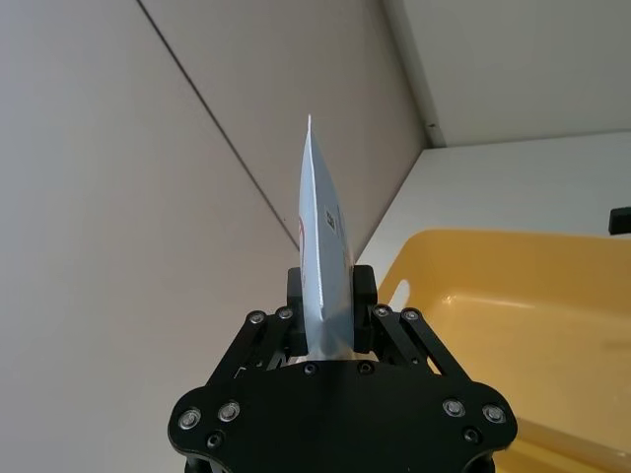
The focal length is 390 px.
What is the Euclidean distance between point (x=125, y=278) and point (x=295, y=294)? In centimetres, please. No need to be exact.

24 cm

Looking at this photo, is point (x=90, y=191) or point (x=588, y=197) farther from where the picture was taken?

Point (x=588, y=197)

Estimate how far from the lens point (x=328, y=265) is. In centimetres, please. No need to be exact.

15 cm

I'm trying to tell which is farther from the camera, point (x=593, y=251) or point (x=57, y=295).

Point (x=593, y=251)

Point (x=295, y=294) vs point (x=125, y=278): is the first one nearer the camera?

Yes

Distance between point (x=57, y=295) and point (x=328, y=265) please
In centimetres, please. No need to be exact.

25 cm

